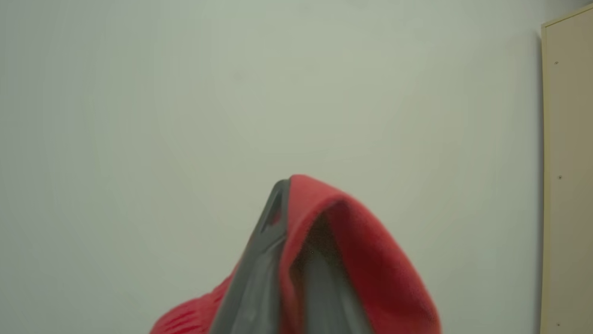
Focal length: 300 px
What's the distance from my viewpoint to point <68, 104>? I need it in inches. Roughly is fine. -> Close to 15 inches.
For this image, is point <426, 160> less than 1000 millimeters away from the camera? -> yes
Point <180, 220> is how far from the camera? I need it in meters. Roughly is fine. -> Close to 0.42 meters.
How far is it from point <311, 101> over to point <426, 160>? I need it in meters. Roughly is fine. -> Close to 0.29 meters.
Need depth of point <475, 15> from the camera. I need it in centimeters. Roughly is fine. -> Around 73 centimeters.
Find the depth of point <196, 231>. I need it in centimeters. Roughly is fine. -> It's roughly 43 centimeters from the lens.
